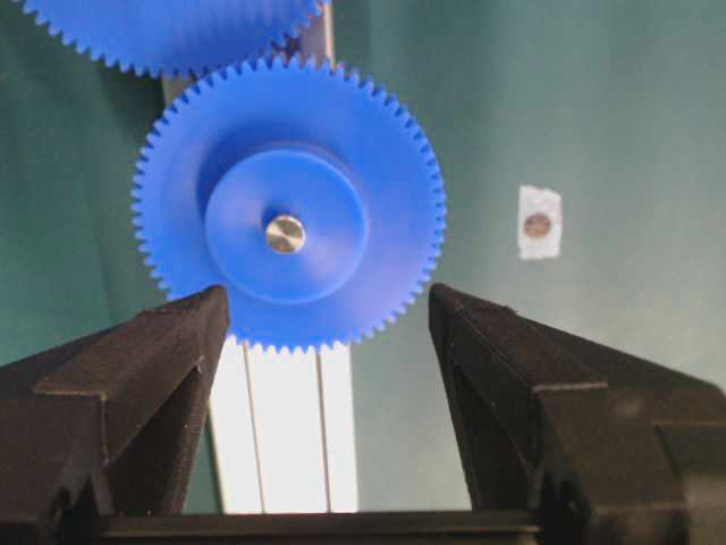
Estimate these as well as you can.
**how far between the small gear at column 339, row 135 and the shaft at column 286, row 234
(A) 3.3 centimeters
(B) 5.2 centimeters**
A

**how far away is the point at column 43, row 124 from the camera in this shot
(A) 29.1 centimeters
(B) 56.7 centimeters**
A

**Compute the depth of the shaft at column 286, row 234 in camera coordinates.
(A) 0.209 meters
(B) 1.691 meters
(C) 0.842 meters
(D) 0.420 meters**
A

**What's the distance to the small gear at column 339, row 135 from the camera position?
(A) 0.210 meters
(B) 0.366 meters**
A

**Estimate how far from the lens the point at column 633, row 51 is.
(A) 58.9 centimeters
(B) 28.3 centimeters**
B

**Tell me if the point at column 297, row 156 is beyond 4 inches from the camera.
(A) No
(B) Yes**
B

